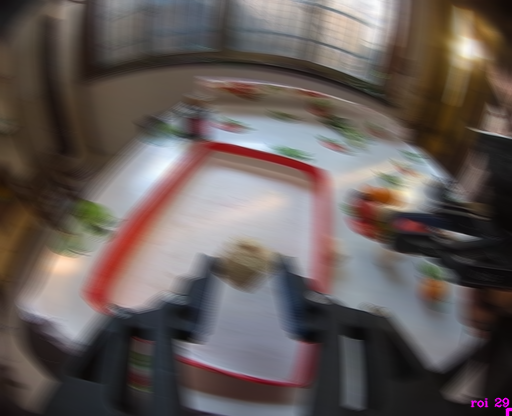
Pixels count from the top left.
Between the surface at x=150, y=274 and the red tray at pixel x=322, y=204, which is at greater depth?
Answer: The red tray at pixel x=322, y=204
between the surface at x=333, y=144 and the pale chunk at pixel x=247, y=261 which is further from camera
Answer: The surface at x=333, y=144
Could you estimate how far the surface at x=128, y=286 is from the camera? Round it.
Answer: 17 cm
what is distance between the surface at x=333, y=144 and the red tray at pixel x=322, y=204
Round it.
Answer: 29 cm
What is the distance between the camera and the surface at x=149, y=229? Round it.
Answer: 22 cm
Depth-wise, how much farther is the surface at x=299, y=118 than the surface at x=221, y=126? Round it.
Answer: 12 cm
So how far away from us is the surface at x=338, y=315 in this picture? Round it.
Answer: 7 cm
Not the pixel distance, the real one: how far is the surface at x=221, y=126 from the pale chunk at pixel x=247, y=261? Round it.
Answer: 41 cm
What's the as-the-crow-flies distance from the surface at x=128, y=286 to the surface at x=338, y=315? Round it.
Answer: 19 cm
